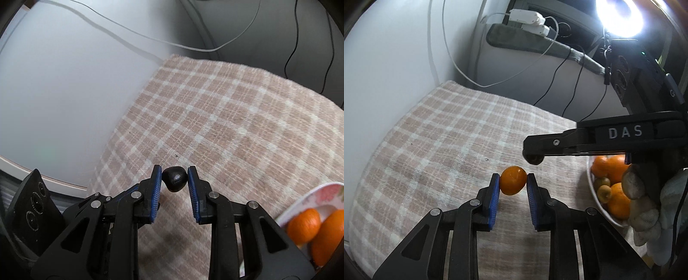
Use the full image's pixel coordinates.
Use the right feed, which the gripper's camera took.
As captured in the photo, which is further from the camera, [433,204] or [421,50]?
[421,50]

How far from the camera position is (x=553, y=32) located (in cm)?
32.1

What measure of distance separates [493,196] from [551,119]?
0.940 ft

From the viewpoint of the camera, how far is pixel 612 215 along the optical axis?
14.7 cm

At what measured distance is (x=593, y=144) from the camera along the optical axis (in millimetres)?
64

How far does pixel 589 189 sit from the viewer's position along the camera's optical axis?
206 millimetres

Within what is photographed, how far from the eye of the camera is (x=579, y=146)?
0.071 metres

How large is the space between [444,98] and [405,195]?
22.8 centimetres

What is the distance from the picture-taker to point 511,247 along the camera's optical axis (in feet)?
0.387

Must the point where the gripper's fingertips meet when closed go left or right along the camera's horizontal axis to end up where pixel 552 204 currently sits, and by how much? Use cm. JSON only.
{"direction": "right", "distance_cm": 2.5}

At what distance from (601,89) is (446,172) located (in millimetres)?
539

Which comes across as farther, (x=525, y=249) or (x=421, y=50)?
(x=421, y=50)

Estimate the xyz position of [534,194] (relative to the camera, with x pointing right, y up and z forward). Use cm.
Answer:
(1.5, -3.7, 8.9)

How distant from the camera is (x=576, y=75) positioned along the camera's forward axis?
38.1 centimetres

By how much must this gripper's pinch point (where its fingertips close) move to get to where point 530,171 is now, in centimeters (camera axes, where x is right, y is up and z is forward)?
(2.6, -0.8, 7.3)

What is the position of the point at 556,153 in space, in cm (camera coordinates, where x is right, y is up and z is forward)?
(3.6, -0.9, 11.0)

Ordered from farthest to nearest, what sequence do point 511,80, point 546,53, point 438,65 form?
1. point 511,80
2. point 546,53
3. point 438,65

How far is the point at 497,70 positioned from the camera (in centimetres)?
42.2

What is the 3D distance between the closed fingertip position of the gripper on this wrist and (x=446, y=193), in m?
0.087

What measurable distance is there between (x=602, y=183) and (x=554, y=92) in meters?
0.361

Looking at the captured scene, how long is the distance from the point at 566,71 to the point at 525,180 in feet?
1.367

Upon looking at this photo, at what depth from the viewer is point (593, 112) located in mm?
458

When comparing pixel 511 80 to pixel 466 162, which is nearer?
pixel 466 162

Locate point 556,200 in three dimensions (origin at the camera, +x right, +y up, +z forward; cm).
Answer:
(2.9, -3.8, 8.0)

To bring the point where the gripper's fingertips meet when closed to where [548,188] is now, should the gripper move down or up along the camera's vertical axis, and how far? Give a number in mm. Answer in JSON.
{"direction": "down", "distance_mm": 34}

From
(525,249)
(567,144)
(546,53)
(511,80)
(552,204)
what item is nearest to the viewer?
(552,204)

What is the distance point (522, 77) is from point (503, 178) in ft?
1.326
